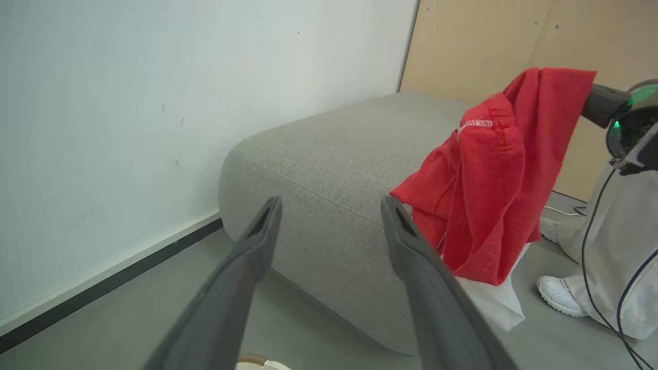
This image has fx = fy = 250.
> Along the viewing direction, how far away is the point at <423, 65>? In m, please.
1.168 m
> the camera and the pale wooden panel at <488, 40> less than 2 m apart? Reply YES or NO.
YES
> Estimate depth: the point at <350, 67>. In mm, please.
991 mm
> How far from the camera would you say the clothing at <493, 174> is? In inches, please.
8.1 in
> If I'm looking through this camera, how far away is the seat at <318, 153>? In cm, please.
49.0 cm
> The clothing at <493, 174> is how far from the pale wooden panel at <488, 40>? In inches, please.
44.4 in
